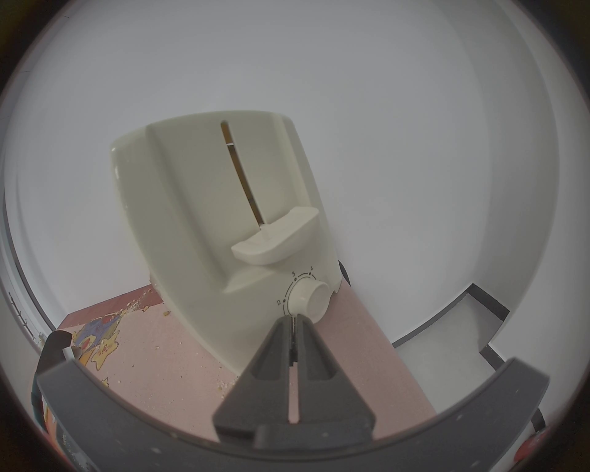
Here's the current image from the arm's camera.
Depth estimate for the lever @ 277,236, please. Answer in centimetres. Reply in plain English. I'd say 7.8 cm.
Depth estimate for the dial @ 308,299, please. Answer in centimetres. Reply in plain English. I'd say 9.6 cm.
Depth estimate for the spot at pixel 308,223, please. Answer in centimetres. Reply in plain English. I'd say 8.9 cm.
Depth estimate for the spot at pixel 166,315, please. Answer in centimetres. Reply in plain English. I'd say 18.1 cm.
